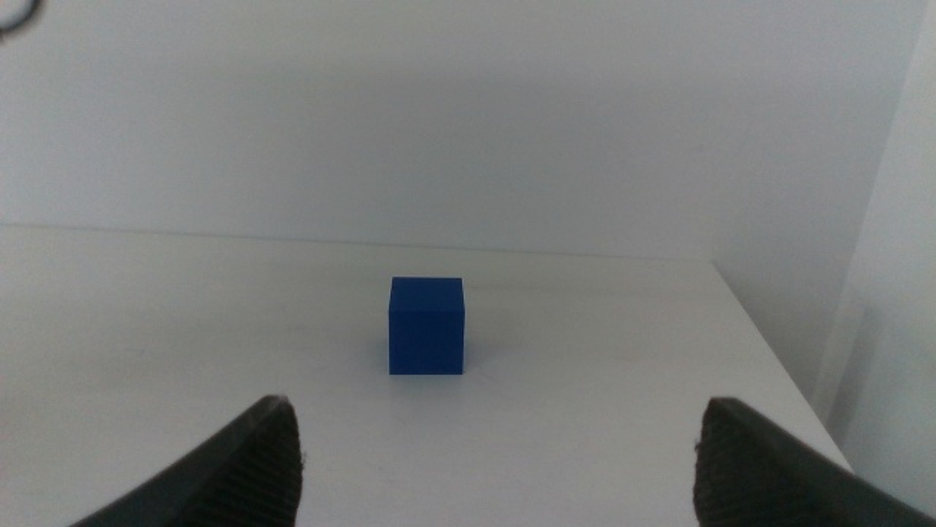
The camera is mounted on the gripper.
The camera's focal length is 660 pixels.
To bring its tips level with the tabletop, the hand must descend 0.175 m.
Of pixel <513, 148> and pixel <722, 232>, pixel <722, 232> is lower.
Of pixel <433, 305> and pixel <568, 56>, pixel <433, 305> is lower.
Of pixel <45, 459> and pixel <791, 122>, pixel <791, 122> is higher.
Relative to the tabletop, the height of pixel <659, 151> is 0.111 m.
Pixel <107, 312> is 0.000 m above the tabletop.
